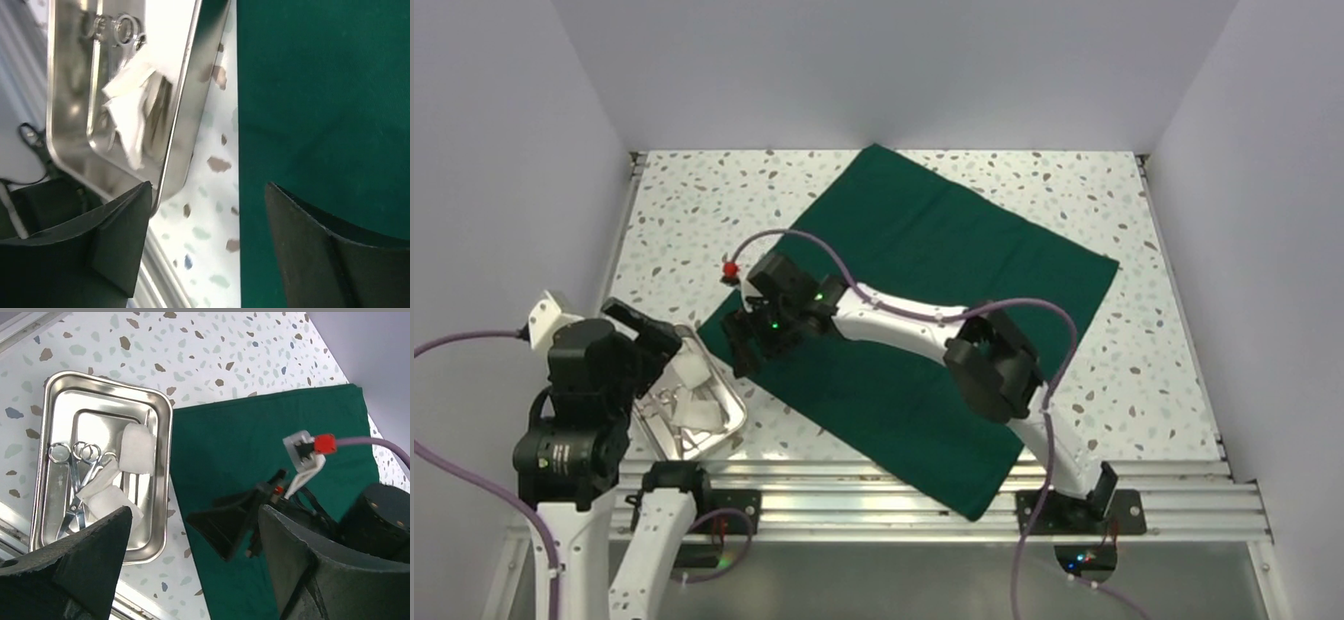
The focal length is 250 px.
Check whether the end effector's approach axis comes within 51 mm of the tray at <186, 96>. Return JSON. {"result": true}
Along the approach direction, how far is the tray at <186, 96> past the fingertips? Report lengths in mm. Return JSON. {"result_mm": 63}
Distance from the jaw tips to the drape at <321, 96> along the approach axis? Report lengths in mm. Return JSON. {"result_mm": 54}
